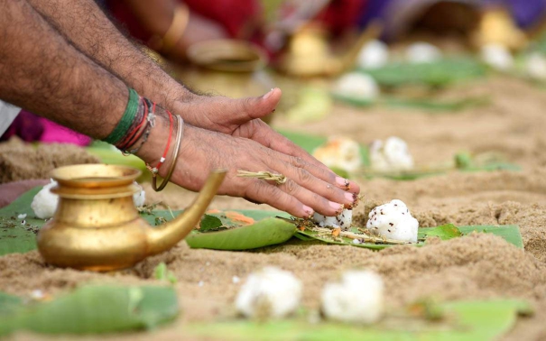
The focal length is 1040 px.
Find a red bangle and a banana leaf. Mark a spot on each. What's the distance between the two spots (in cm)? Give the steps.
Red bangle: at (167, 147), depth ≈ 97.6 cm
Banana leaf: at (423, 235), depth ≈ 105.6 cm
Difference across the image ≈ 26.7 cm
Depth difference = 105.6 - 97.6 = 8.0 cm
Distance = √(difference across the image² + depth difference²) = √(26.7² + 8.0²) = 27.9 cm
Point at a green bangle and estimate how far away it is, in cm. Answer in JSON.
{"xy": [124, 119], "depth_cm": 96.7}
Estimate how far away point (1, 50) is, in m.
0.913
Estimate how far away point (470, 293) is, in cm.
87.7
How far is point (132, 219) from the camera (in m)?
0.917
